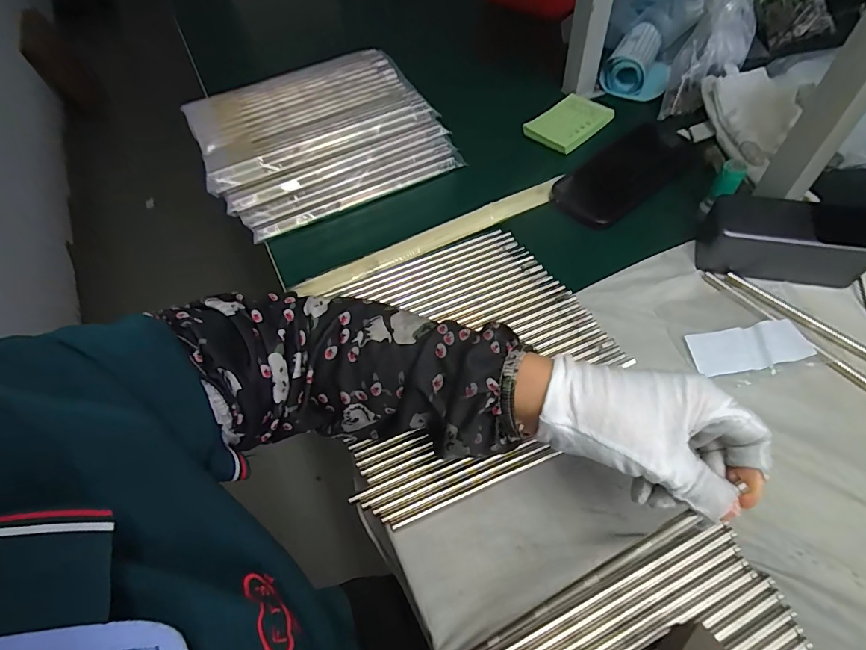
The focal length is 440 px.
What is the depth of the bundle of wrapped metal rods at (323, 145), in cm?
51.0
